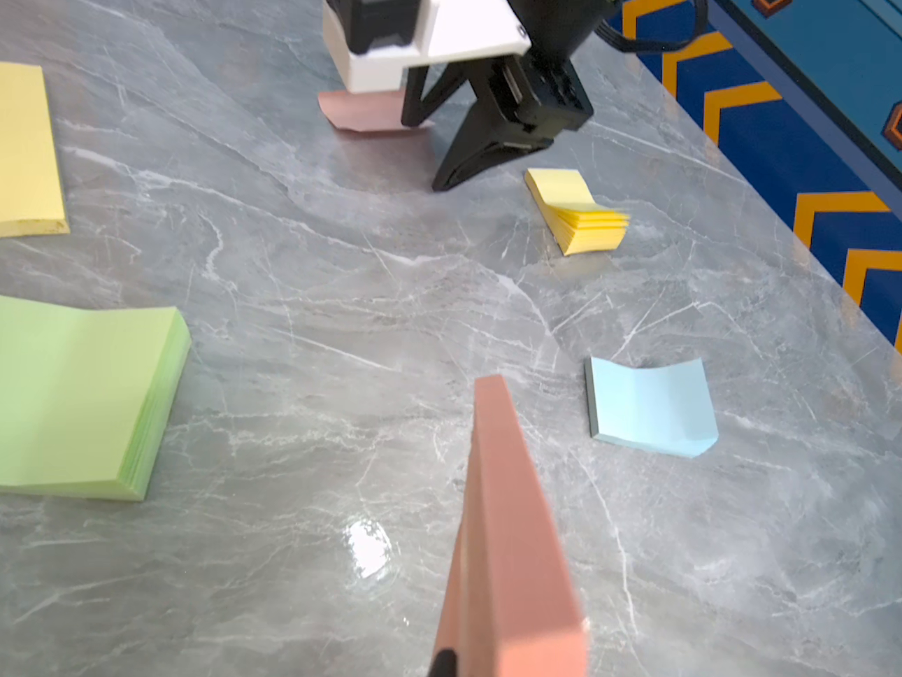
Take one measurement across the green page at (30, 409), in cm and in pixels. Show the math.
Actual size ~ 7.9 cm
Edge pixels: (24, 490), (39, 303)
Apparent size = sqrt((39 - 24)**2 + (490 - 303)**2) = 188 px
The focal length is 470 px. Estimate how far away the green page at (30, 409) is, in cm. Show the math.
Depth = focal length * actual size / apparent size = 470 * 7.9 / 188 = 19.8 cm
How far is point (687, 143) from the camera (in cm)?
51.0
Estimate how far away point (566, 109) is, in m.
0.254
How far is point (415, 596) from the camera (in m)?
0.214
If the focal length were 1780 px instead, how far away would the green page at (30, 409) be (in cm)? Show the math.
Depth = focal length * actual size / apparent size = 1780 * 7.9 / 188 = 74.8 cm
